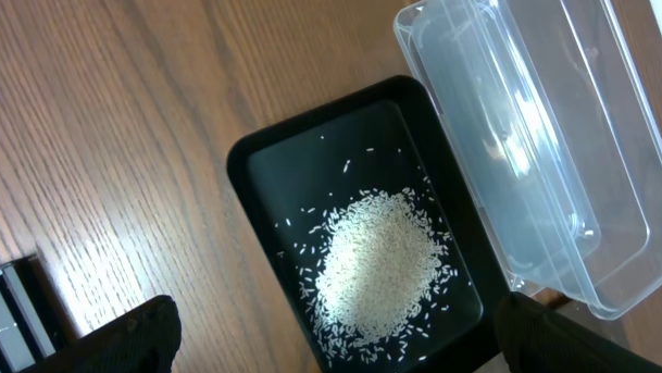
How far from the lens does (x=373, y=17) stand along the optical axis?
13.31 inches

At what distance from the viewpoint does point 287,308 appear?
309 mm

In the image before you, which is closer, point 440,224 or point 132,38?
point 132,38

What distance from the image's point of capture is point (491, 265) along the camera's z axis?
33.0 cm

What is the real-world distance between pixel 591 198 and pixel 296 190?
0.315 meters

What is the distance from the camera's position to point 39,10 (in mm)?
269

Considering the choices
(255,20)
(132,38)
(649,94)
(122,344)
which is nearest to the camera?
(122,344)

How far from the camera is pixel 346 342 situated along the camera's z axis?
320 millimetres

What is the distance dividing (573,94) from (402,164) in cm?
18.1

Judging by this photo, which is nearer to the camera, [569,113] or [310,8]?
[310,8]

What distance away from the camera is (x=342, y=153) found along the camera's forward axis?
32.5cm

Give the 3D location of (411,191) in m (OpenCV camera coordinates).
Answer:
(0.078, 0.005, 0.342)

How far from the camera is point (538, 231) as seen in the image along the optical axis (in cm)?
30.2

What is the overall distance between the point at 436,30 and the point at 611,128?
7.35 inches

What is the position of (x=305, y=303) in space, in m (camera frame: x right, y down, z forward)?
(-0.022, 0.104, 0.312)

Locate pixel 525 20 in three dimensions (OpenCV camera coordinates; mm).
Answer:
(195, -167, 349)

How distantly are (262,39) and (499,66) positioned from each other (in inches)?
7.73

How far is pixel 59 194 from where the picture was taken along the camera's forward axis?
26.8cm

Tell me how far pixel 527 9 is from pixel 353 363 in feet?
1.247

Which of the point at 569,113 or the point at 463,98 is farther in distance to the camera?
the point at 569,113

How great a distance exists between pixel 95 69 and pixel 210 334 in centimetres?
23.1

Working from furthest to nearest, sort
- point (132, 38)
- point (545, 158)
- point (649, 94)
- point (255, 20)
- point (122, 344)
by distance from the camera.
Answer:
point (649, 94)
point (545, 158)
point (255, 20)
point (132, 38)
point (122, 344)

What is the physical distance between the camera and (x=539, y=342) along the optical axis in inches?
3.02
